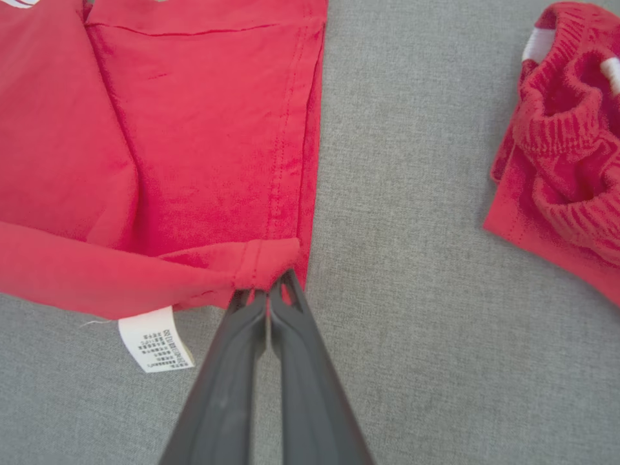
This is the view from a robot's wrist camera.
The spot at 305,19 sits 221 millimeters from the camera.
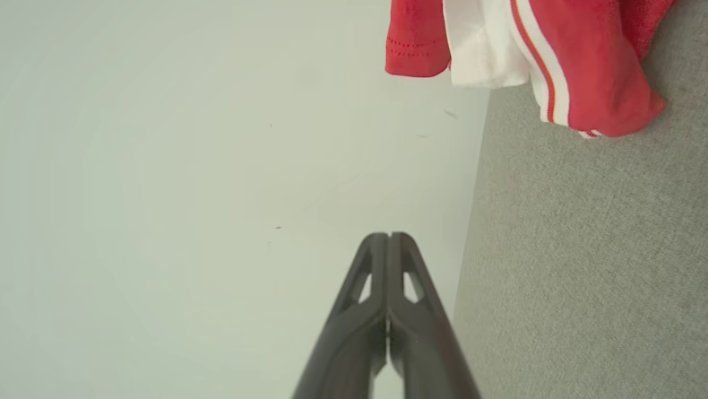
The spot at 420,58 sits 215 millimeters from the camera.
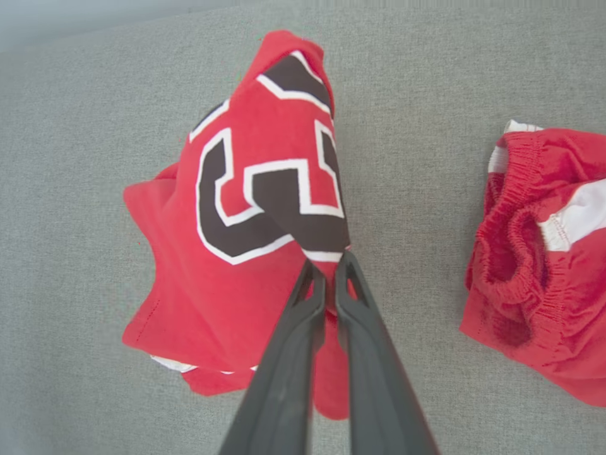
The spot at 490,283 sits 158 millimeters from the camera.
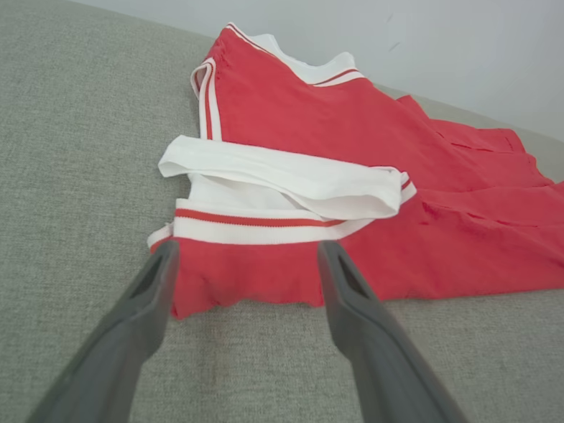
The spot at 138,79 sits 239 millimeters from the camera.
